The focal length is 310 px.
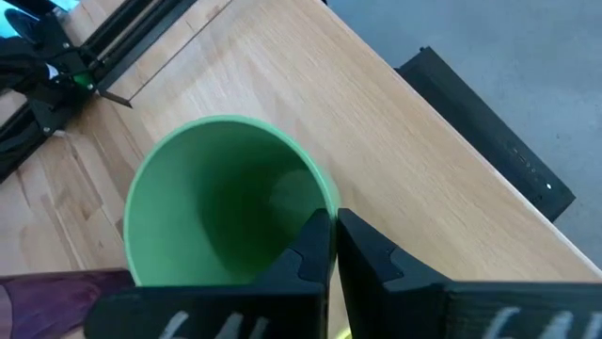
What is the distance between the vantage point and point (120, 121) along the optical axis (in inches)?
19.28

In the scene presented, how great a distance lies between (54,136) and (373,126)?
0.57 metres

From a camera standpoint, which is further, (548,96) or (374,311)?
(548,96)

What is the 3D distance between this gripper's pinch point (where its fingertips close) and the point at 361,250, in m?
0.04

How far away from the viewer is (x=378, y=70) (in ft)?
0.78

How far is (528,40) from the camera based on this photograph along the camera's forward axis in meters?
1.06

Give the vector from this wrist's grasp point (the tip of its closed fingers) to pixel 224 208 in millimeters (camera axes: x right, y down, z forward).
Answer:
(-52, 1, 44)

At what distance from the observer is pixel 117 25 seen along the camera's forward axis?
502 millimetres

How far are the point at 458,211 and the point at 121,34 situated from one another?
565 millimetres

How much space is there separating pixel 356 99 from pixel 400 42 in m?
1.09

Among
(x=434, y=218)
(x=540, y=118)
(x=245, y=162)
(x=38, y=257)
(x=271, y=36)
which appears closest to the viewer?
(x=245, y=162)

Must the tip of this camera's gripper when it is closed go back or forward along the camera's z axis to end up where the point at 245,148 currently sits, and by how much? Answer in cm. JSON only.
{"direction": "forward", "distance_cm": 2.5}

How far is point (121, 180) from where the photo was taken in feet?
1.54

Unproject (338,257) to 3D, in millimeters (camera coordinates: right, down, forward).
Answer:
(10, 27, 94)

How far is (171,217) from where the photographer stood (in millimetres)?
124

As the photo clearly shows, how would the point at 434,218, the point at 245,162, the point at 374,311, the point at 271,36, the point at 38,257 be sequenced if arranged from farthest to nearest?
the point at 38,257 > the point at 271,36 > the point at 434,218 > the point at 245,162 > the point at 374,311

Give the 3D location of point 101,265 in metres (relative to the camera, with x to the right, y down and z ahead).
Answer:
(-0.313, 0.145, 0.457)

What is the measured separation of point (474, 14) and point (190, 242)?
1346mm

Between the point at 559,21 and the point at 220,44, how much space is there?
128.2cm

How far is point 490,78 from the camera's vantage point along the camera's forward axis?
1077 mm

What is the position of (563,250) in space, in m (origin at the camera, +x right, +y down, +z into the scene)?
(0.160, 0.051, 0.188)

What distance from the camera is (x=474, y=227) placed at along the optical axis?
8.01 inches

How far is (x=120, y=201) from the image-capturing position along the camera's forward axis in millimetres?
465

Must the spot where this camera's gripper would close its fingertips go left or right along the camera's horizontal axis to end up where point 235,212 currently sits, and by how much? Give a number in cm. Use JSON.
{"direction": "left", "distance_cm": 4.8}

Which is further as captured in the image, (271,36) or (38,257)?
(38,257)

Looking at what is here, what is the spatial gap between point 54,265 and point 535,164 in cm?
89.7
